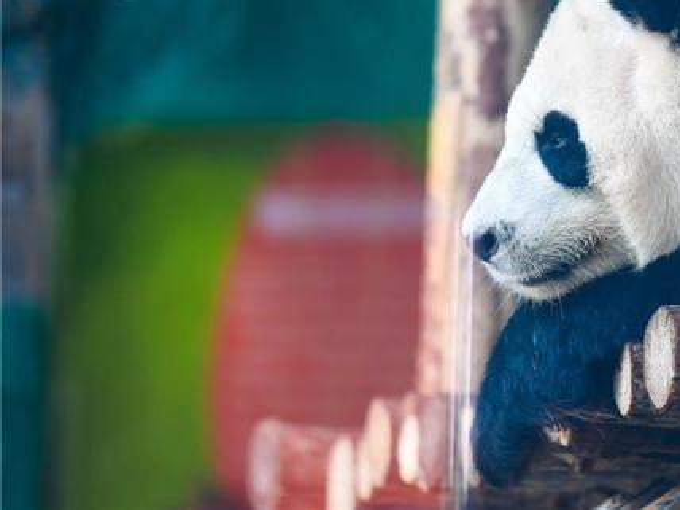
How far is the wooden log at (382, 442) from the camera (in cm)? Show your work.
Edges: (383, 397), (371, 497)
Real size ≈ 10.0 cm
Size in pixels = √((383 − 371)² + (497 − 397)²) = 101 px
Focal length ≈ 6530 px
Distance from the camera = focal length × real size / size in pixels = 6530 × 10.0 / 101 = 646.5 cm
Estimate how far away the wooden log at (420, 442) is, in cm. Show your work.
Edges: (426, 395), (423, 490)
Real size ≈ 9.3 cm
Size in pixels = √((426 − 423)² + (490 − 395)²) = 95 px
Distance from the camera = focal length × real size / size in pixels = 6530 × 9.3 / 95 = 639.3 cm
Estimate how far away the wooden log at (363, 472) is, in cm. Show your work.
Edges: (361, 434), (367, 501)
Real size ≈ 6.7 cm
Size in pixels = √((367 − 361)² + (501 − 434)²) = 67 px
Distance from the camera = focal length × real size / size in pixels = 6530 × 6.7 / 67 = 653.0 cm
